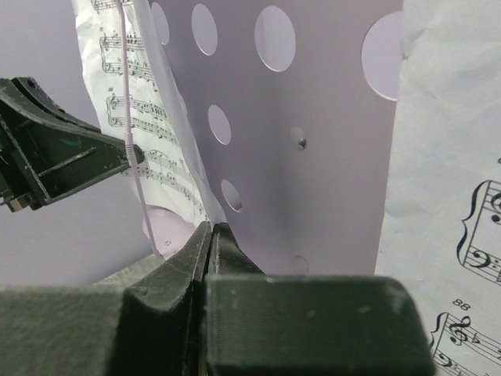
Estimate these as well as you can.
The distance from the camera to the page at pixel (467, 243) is 0.08 meters.
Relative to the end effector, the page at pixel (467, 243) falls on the right.
